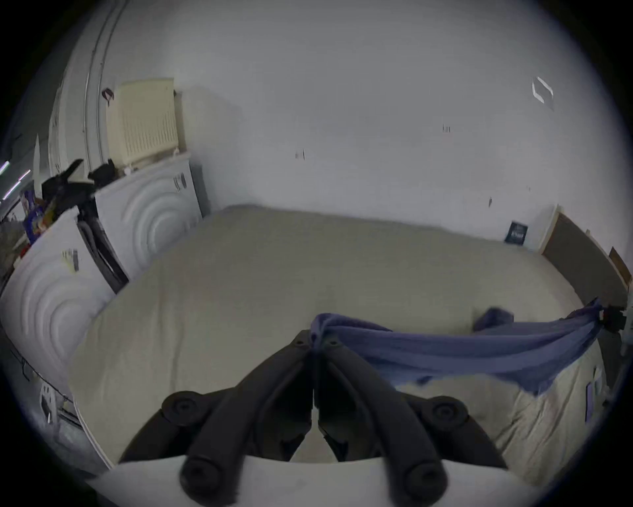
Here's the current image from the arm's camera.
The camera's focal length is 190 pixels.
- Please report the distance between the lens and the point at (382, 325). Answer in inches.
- 14.4 inches.
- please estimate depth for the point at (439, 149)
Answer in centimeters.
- 60.8 centimeters.
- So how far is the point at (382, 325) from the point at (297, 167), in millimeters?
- 759 millimeters.
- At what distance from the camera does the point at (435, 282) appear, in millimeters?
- 470 millimeters.
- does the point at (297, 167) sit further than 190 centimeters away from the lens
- No.
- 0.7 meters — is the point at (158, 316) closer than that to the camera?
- Yes.
